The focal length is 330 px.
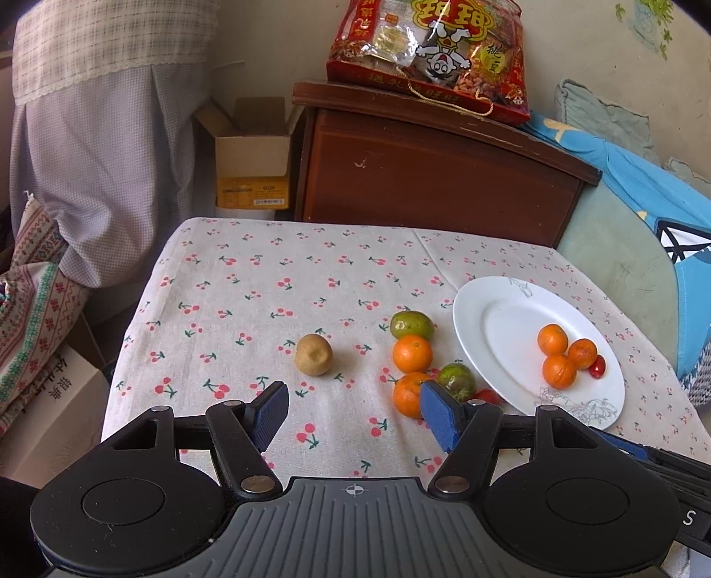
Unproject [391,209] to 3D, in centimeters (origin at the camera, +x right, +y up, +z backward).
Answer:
(4.7, 13.4, -43.8)

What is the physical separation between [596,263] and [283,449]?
52.9 centimetres

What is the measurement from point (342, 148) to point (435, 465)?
0.358 metres

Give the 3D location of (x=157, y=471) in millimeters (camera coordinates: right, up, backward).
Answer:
(-44, -36, -57)

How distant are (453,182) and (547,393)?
30.5 centimetres

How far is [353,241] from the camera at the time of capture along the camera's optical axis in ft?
1.239

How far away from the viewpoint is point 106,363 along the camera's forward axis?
1.427 ft

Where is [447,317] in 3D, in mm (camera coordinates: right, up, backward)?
(85, -9, -302)

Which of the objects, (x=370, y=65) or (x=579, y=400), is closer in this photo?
(x=579, y=400)

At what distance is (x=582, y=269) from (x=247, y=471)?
22.99 inches

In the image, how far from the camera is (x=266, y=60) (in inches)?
23.14

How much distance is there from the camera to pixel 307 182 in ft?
1.345

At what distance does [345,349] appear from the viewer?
0.252 m

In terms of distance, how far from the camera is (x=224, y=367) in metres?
0.214

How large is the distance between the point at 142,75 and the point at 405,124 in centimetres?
36.7

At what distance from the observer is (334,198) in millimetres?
421

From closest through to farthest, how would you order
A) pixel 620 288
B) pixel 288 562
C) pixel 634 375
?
pixel 288 562 < pixel 634 375 < pixel 620 288

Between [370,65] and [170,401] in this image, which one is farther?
[370,65]

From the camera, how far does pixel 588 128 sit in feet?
1.782

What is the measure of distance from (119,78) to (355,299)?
0.438m

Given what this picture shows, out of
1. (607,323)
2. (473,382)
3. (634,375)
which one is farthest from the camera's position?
(607,323)

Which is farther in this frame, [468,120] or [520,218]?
[520,218]

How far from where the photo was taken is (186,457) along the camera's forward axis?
15.5 centimetres
